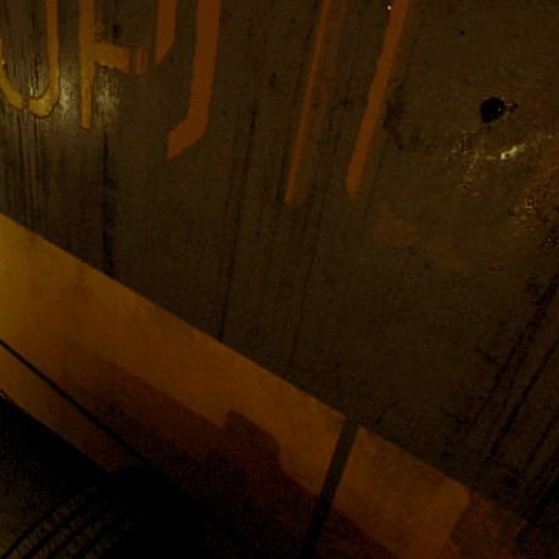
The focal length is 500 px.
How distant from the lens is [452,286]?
1.48 meters

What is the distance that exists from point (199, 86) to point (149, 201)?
0.54 m

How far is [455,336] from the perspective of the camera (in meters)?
1.51

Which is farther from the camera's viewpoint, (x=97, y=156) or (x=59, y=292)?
(x=59, y=292)

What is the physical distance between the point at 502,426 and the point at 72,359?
231 cm

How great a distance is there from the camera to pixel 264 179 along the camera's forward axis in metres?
1.72

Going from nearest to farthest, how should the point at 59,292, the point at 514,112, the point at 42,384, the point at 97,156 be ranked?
the point at 514,112, the point at 97,156, the point at 59,292, the point at 42,384

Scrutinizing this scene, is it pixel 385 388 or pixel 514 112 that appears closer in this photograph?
pixel 514 112

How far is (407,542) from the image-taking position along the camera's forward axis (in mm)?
1834

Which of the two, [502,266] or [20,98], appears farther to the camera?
[20,98]

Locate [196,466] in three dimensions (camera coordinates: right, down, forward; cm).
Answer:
(-43, 95, 244)

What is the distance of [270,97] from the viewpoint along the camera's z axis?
1.62m

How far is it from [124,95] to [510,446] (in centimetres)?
184

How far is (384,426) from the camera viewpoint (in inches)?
68.6

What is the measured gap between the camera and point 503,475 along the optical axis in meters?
1.56

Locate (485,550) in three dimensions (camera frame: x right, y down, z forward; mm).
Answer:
(660, 886, 1667)

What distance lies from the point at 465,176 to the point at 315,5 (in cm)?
64

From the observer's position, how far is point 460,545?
1.71m

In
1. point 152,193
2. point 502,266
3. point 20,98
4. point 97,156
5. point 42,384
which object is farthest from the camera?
point 42,384

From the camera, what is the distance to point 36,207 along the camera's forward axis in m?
2.57

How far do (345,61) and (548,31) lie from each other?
0.49 m

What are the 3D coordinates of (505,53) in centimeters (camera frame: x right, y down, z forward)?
(52, -52, 125)

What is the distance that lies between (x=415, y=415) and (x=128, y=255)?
4.60 ft
